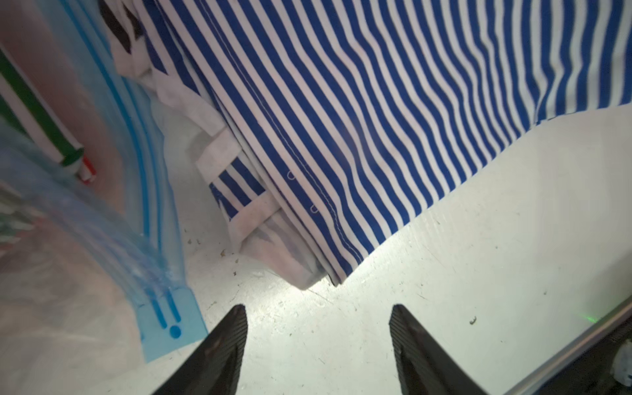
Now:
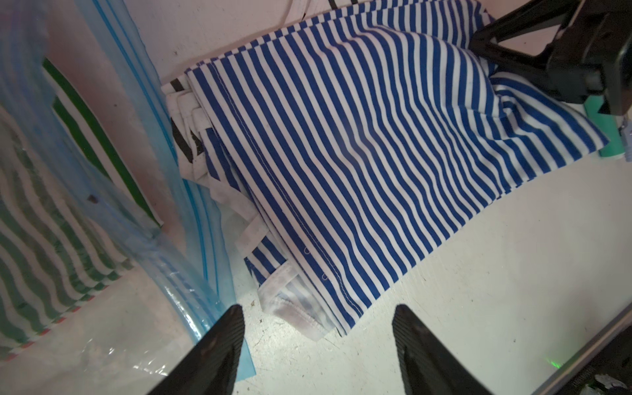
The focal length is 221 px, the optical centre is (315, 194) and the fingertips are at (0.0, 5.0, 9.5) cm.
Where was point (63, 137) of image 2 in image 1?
out of view
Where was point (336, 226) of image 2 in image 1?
[332, 146]
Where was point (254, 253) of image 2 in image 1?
[221, 178]
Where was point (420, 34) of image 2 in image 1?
out of view
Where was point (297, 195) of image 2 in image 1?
[278, 102]
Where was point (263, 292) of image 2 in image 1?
[235, 228]
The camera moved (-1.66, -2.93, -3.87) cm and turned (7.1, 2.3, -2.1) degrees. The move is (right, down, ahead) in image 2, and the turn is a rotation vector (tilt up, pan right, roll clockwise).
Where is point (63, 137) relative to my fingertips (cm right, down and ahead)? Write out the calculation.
In image 1: out of view, so can't triangulate
Depth ≈ 10.4 cm
Right of the camera ≈ -11.9 cm
Down from the camera ≈ -2.5 cm
From the fingertips = (right, down, depth) − fingertips = (-11.9, -2.5, 10.4) − (0.0, 5.0, 9.5) = (-11.9, -7.5, 0.9) cm
Between the fingers? no
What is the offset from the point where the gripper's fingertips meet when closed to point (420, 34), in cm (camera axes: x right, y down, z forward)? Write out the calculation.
In image 1: out of view, so can't triangulate
Depth ≈ 17.3 cm
Right of the camera ≈ 8.2 cm
Down from the camera ≈ -11.7 cm
From the fingertips = (right, down, depth) − fingertips = (8.2, -11.7, 17.3) − (0.0, 5.0, 9.5) = (8.2, -16.7, 7.8) cm
Between the fingers? no
